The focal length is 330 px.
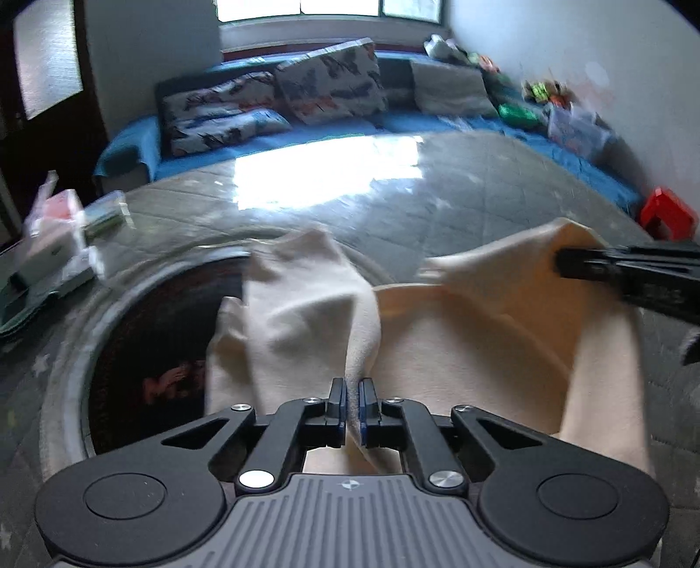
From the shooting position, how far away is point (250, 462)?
0.215ft

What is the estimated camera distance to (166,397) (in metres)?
0.186

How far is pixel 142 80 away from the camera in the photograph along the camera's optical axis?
3.975 ft

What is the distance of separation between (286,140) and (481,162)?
116.4 cm

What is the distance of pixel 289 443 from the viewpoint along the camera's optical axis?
0.074m

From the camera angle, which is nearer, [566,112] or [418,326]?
[418,326]

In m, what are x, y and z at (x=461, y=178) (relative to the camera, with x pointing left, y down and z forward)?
(-0.145, -0.171, 0.393)

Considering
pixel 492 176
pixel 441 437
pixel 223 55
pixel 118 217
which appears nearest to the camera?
pixel 441 437

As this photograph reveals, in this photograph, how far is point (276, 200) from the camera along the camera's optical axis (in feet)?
1.111

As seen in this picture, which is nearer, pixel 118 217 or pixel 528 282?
pixel 528 282

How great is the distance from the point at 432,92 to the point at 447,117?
0.241m

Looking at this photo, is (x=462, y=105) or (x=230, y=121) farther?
(x=462, y=105)

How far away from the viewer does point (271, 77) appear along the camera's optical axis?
1429 mm

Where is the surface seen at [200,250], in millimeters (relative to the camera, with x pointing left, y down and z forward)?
(145, -53, 283)

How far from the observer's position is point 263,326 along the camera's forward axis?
8.49 inches

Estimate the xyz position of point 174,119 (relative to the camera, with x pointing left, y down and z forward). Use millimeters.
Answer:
(932, -982, 1302)

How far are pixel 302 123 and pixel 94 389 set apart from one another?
1.708 meters

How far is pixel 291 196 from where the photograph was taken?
34.5cm

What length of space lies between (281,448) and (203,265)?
24.0 cm

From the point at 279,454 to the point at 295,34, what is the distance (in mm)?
2765

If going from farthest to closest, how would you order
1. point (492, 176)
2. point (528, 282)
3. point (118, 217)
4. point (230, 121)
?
1. point (230, 121)
2. point (492, 176)
3. point (118, 217)
4. point (528, 282)

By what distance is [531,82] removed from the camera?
174.1cm

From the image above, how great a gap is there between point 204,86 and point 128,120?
0.513m
